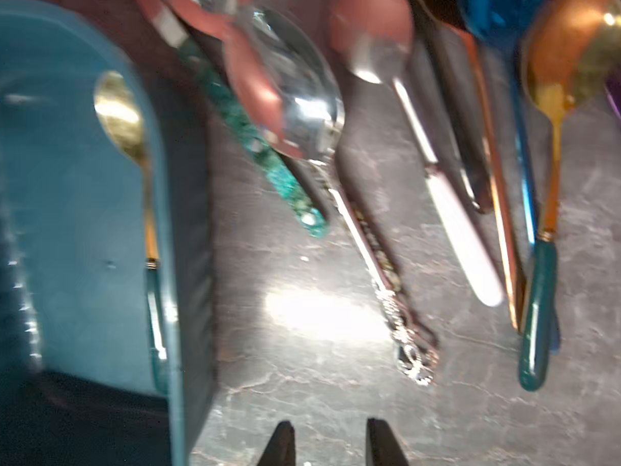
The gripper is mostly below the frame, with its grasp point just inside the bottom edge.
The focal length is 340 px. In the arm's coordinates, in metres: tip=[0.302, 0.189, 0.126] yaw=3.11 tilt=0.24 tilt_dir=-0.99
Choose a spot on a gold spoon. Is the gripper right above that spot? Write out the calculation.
Gold spoon: at (574, 42)
Spot straight below the gripper: (358, 284)
Error right in the picture ≈ 0.090 m
Error up in the picture ≈ 0.115 m
Picture right, in the arm's axes = (cos(yaw), sin(yaw)) = (cos(3.11), sin(3.11)) = (-1.000, 0.032)
Picture up, in the arm's axes = (-sin(yaw), cos(yaw)) = (-0.032, -1.000)
Move = error right · picture right + error up · picture up = 0.090 · (-1.000, 0.032) + 0.115 · (-0.032, -1.000) = (-0.094, -0.112) m
New position = tip + move = (0.302, 0.189) + (-0.094, -0.112) = (0.208, 0.077) m
Distance to move = √((-0.094)² + (-0.112)²) = 0.146 m
Lined up (within 0.02 m)? 0.146 ≥ 0.02, so no
